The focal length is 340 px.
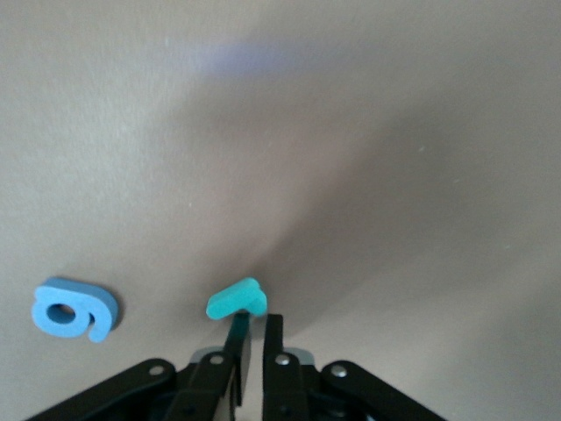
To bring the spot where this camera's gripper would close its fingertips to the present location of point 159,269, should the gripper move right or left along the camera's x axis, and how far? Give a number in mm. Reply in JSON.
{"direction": "left", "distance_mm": 45}

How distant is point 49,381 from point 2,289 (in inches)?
1.99

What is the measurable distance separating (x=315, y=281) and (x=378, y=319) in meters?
0.040

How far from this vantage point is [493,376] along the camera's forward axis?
0.189 meters

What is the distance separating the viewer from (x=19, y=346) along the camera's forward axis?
15.6 cm

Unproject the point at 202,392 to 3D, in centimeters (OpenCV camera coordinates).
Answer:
(-2.2, 5.0, 9.3)

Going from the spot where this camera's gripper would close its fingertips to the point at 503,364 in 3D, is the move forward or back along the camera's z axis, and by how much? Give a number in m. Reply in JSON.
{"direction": "forward", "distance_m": 0.024}

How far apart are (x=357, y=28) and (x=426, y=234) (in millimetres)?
96

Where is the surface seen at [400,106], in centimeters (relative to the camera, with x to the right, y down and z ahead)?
(5.0, -4.5, 14.4)

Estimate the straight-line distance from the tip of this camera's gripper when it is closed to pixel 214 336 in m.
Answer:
0.022

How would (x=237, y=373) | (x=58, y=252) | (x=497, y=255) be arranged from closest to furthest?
1. (x=237, y=373)
2. (x=58, y=252)
3. (x=497, y=255)

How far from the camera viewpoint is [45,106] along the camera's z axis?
130 millimetres

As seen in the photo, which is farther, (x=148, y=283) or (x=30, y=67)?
(x=148, y=283)

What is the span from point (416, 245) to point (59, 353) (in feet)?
0.582

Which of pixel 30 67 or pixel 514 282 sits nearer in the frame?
pixel 30 67

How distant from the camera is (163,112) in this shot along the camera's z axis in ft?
0.443

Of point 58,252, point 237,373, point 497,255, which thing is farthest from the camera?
point 497,255

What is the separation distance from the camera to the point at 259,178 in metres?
0.146

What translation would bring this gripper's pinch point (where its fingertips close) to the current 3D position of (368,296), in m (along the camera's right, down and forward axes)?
(0.053, -0.018, 0.003)

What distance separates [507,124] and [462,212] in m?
0.043

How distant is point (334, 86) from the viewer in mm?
139

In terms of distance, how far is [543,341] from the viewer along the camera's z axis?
186mm

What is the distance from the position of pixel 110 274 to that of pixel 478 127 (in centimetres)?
17.6

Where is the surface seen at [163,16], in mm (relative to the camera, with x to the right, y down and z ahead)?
(-45, -73, 126)

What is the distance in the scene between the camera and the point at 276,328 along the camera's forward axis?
143 mm

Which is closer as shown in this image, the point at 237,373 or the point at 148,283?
the point at 237,373

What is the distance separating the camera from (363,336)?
173 millimetres
